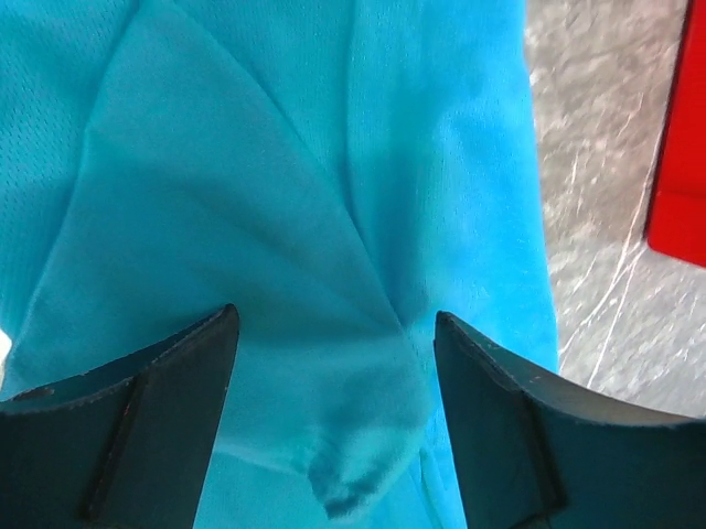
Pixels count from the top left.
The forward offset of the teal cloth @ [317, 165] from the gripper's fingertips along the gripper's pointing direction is 38 millimetres.
